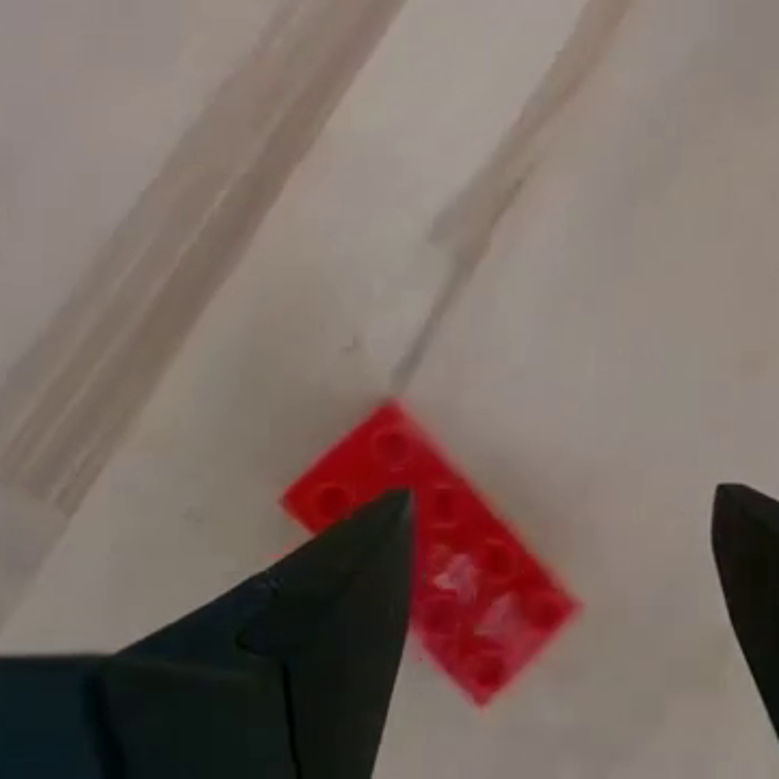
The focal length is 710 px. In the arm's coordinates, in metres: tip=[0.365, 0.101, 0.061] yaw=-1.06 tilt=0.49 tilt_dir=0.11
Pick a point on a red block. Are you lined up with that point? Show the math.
Red block: pixel (438, 550)
Going straight down, the gripper lands at: (485, 493)
Gap right in the image ~ -0.014 m
Gap up in the image ~ -0.011 m
Image right, in the arm's axes = (cos(yaw), sin(yaw)) = (cos(-1.06), sin(-1.06)) = (0.489, -0.872)
Image up, in the arm's axes = (-sin(yaw), cos(yaw)) = (0.872, 0.489)
Move = gap right * image right + gap up * image up = -0.014 * (0.489, -0.872) + (-0.011) * (0.872, 0.489) = (-0.016, 0.007) m
New position = tip + move = (0.365, 0.101) + (-0.016, 0.007) = (0.349, 0.108) m
Length of the move = sqrt((-0.016)**2 + 0.007**2) = 0.017 m
Lined up (within 0.02 m)? 0.017 < 0.02, so yes
